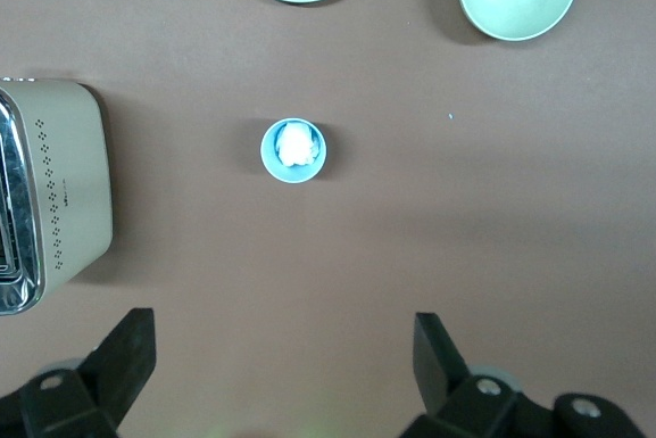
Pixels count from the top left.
From the end effector fingertips to the toaster it is 396 mm.
